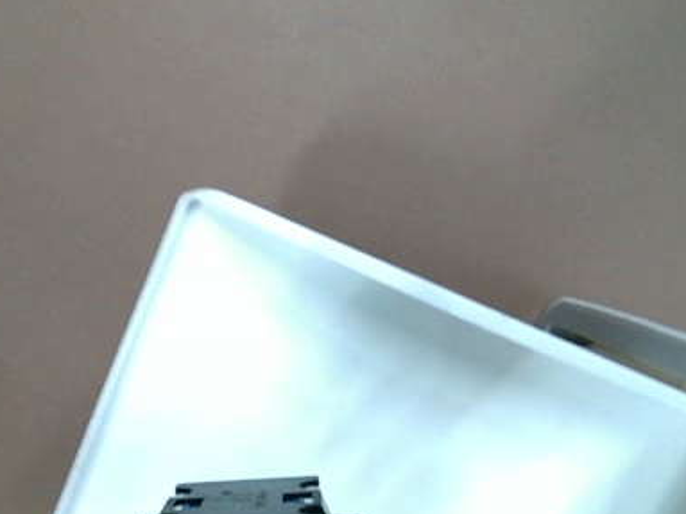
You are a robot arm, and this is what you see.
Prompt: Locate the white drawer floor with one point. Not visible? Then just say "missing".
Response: x=434, y=439

